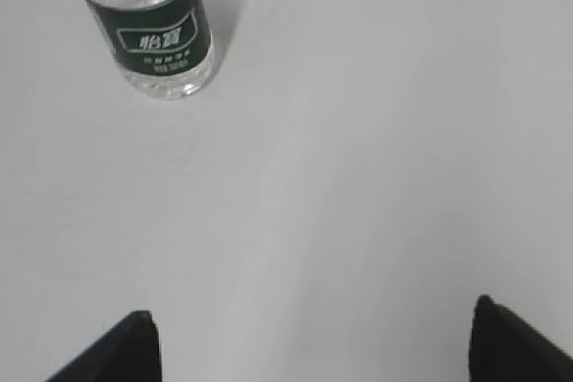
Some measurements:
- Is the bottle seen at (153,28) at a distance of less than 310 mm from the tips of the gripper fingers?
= yes
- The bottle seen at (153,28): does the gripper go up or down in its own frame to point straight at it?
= up
